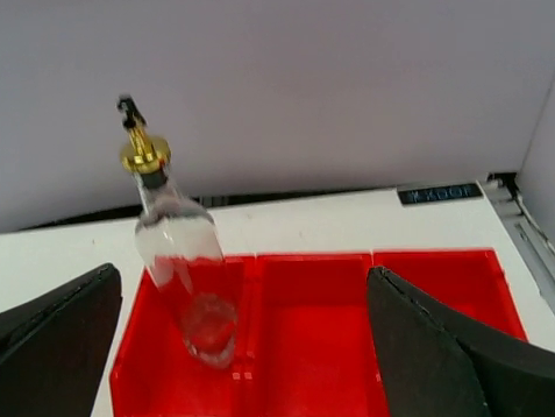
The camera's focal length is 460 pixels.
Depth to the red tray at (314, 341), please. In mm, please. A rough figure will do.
It's roughly 483 millimeters from the lens.

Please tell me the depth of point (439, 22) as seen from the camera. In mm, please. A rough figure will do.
It's roughly 505 millimeters from the lens.

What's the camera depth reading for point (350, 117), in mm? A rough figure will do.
The camera is 592 millimeters from point (350, 117).

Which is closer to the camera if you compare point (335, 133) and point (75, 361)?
Point (75, 361) is closer to the camera.

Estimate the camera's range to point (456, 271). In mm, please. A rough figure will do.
It's roughly 468 millimeters from the lens.

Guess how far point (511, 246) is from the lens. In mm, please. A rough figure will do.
Roughly 555 millimeters from the viewpoint.

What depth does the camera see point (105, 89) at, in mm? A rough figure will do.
I'd say 555 millimeters.

